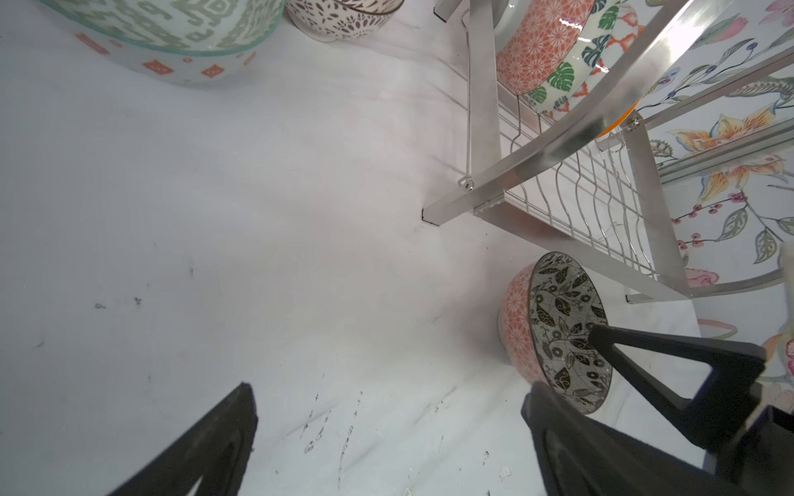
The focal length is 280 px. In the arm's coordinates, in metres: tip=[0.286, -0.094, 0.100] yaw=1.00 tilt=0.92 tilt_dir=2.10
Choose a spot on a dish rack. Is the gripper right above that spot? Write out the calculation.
Dish rack: at (554, 150)
Where the gripper would land: (312, 376)
Gap right in the picture ≈ 0.094 m
Gap up in the picture ≈ 0.113 m
Picture right, in the arm's axes = (cos(yaw), sin(yaw)) = (cos(1.00), sin(1.00)) = (0.540, 0.841)
Picture up, in the arm's axes = (-sin(yaw), cos(yaw)) = (-0.841, 0.540)
Move = gap right * picture right + gap up * picture up = 0.094 * (0.540, 0.841) + 0.113 * (-0.841, 0.540) = (-0.044, 0.140) m
Goal = tip + move = (0.286, -0.094) + (-0.044, 0.140) = (0.242, 0.046) m
Distance to move = sqrt((-0.044)^2 + 0.140^2) = 0.147 m
Lined up (within 0.02 m)? 0.147 >= 0.02, so no
